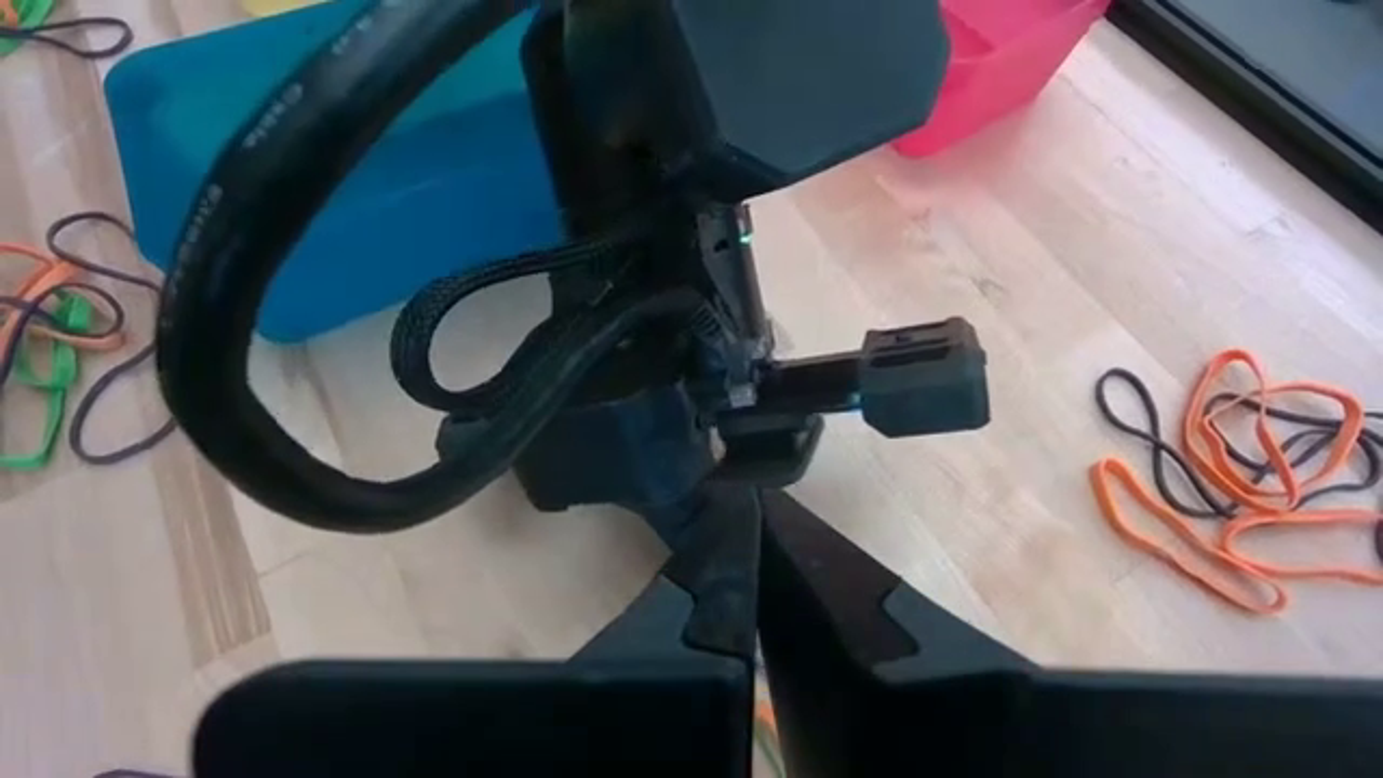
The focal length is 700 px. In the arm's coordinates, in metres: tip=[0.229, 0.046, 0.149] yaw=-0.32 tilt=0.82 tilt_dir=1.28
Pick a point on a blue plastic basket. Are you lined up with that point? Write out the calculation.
Blue plastic basket: at (444, 206)
Going straight down, the gripper lands at: (737, 642)
Offset right in the picture ≈ -0.114 m
Offset up in the picture ≈ 0.157 m
Picture right, in the arm's axes = (cos(yaw), sin(yaw)) = (cos(-0.32), sin(-0.32)) = (0.949, -0.315)
Picture up, in the arm's axes = (-sin(yaw), cos(yaw)) = (0.315, 0.949)
Move = offset right · picture right + offset up · picture up = -0.114 · (0.949, -0.315) + 0.157 · (0.315, 0.949) = (-0.059, 0.185) m
Goal = tip + move = (0.229, 0.046) + (-0.059, 0.185) = (0.170, 0.231) m
Distance to move = √((-0.059)² + 0.185²) = 0.194 m
Lined up (within 0.02 m)? 0.194 ≥ 0.02, so no
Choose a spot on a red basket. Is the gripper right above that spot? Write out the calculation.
Red basket: at (1029, 50)
Going straight down, the gripper lands at: (737, 642)
Offset right in the picture ≈ 0.144 m
Offset up in the picture ≈ 0.263 m
Picture right, in the arm's axes = (cos(yaw), sin(yaw)) = (cos(-0.32), sin(-0.32)) = (0.949, -0.315)
Picture up, in the arm's axes = (-sin(yaw), cos(yaw)) = (0.315, 0.949)
Move = offset right · picture right + offset up · picture up = 0.144 · (0.949, -0.315) + 0.263 · (0.315, 0.949) = (0.220, 0.204) m
Goal = tip + move = (0.229, 0.046) + (0.220, 0.204) = (0.449, 0.250) m
Distance to move = √(0.220² + 0.204²) = 0.300 m
Lined up (within 0.02 m)? 0.300 ≥ 0.02, so no
